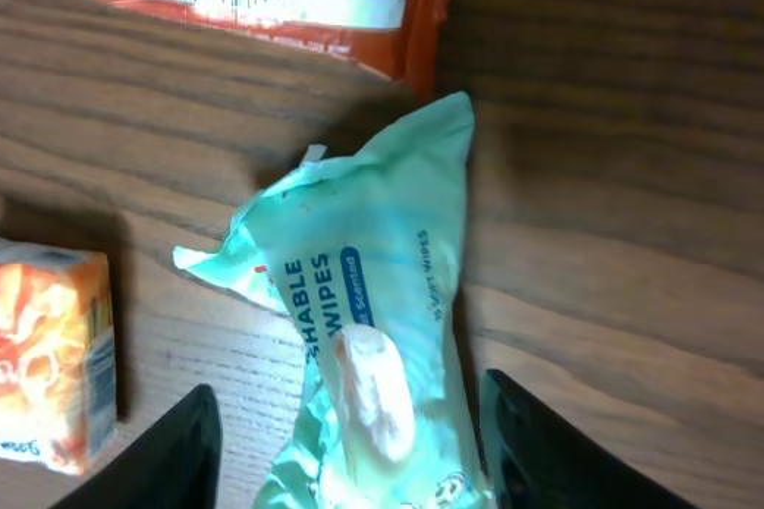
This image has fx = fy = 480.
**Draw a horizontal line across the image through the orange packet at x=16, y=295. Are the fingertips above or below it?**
Below.

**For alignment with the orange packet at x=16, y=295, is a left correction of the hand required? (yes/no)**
Yes.

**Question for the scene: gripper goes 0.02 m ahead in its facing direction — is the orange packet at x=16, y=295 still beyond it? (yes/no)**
Yes.

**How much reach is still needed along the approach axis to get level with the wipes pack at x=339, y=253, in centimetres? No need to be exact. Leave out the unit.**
2

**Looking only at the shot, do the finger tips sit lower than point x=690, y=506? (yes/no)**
No.

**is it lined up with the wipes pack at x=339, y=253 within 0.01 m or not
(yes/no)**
No.

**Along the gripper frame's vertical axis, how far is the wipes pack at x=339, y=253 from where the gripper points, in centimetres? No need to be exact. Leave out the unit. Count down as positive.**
-3

